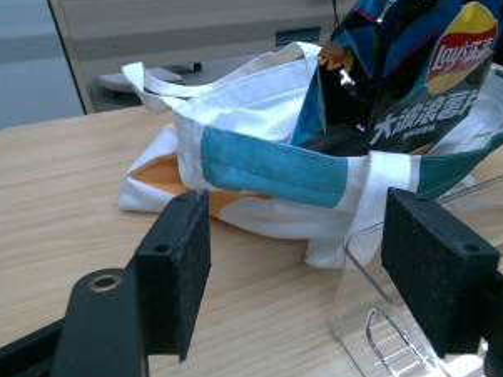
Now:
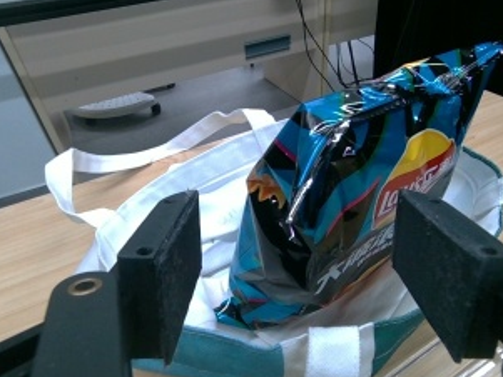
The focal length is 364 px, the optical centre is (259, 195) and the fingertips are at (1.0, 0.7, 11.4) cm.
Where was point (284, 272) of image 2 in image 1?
[343, 127]
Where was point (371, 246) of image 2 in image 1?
[418, 117]
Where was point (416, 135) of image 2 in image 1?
[470, 4]
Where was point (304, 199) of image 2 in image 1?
[381, 36]
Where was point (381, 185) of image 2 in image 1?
[439, 37]
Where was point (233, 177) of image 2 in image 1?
[283, 99]
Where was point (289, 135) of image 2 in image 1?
[367, 1]
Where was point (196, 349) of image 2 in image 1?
[275, 162]
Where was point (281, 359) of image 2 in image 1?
[346, 171]
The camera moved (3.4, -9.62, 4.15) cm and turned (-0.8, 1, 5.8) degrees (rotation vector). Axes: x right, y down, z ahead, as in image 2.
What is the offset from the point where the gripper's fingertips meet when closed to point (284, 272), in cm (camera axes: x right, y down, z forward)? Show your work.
Same point in image 1: (343, 127)
Lens distortion: small
With the camera's turn undone = (343, 127) rotated by (0.8, -1, -5.8) degrees = (329, 114)
Shift in y = 114 - 272 = -158 px
Pixels from centre = 114 - 195 = -81 px
Depth = (focal length · move down - pixels from centre · move ahead) / shift = (364 · (-9.62) - (-81) · 4.15) / (-158) = (-3501.68 - (-336.15)) / (-158) = -3165.53 / (-158) = 20.0 cm
Right of the camera = (x - centre x) · depth / focal length = (284 - 259) · 20.0 / 364 = 1.4 cm
Down from the camera = (y - centre y) · depth / focal length = (272 - 195) · 20.0 / 364 = 4.2 cm
From the fingertips = (right, down, depth) - fingertips = (1.4, 4.2, 20.0) - (1.0, 0.7, 11.4) = (0.4, 3.5, 8.6) cm
Is that point where the fingertips would close? no
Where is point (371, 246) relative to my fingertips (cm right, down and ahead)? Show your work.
Same point in image 1: (418, 117)
Lens distortion: small
With the camera's turn undone = (418, 117) rotated by (0.8, -1, -5.8) degrees = (402, 97)
Shift in y = 97 - 246 = -149 px
Pixels from centre = 97 - 195 = -98 px
Depth = (focal length · move down - pixels from centre · move ahead) / shift = (364 · (-9.62) - (-98) · 4.15) / (-149) = (-3501.68 - (-406.7)) / (-149) = -3094.98 / (-149) = 20.8 cm
Right of the camera = (x - centre x) · depth / focal length = (371 - 259) · 20.8 / 364 = 6.4 cm
Down from the camera = (y - centre y) · depth / focal length = (246 - 195) · 20.8 / 364 = 2.9 cm
From the fingertips = (right, down, depth) - fingertips = (6.4, 2.9, 20.8) - (1.0, 0.7, 11.4) = (5.4, 2.2, 9.4) cm
Is that point where the fingertips would close? no
